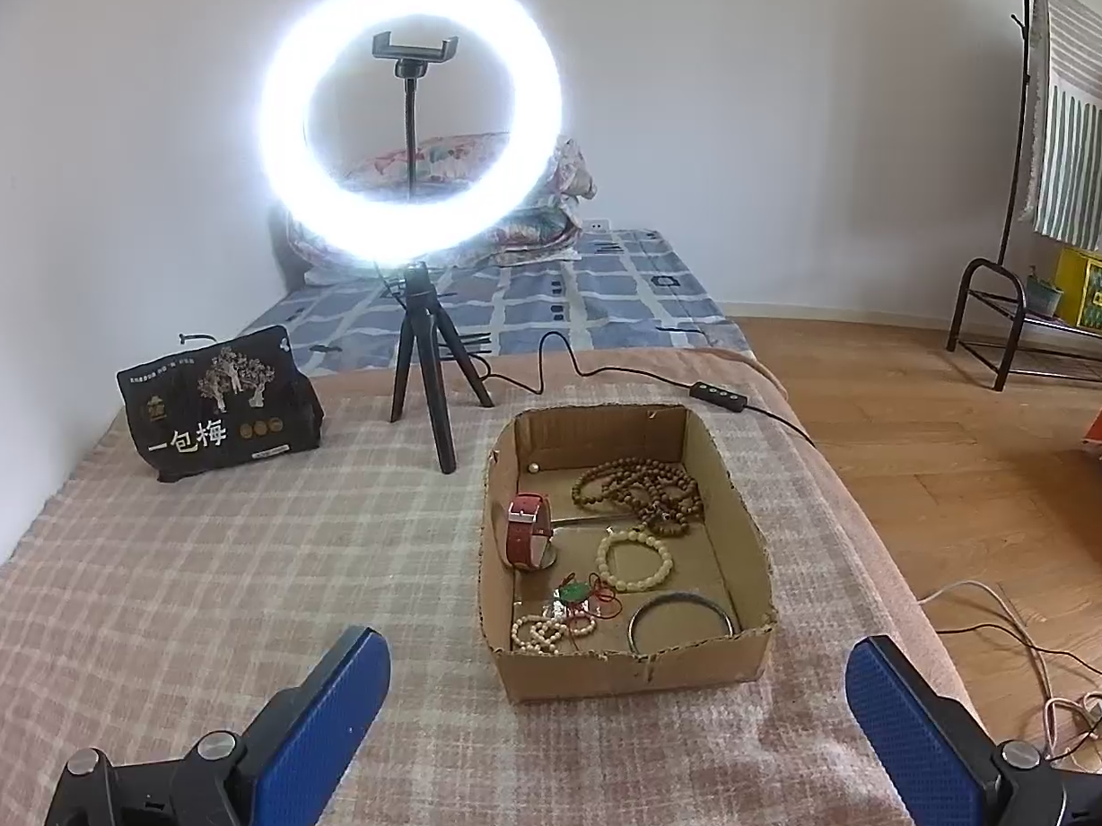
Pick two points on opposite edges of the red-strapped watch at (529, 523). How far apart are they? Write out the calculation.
Real size ≈ 5.4 cm
Edge pixels: (529, 493), (529, 570)
Size in pixels = 570 − 493 = 77 px
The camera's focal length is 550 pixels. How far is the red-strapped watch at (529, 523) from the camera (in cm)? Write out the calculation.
Depth = focal length × real size / size in pixels = 550 × 5.4 / 77 = 38.6 cm
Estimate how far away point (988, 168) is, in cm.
151.3
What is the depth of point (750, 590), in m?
0.351
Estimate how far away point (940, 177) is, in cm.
155.3
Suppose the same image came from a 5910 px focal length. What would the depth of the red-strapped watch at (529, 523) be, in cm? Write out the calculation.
Depth = focal length × real size / size in pixels = 5910 × 5.4 / 77 = 414.5 cm
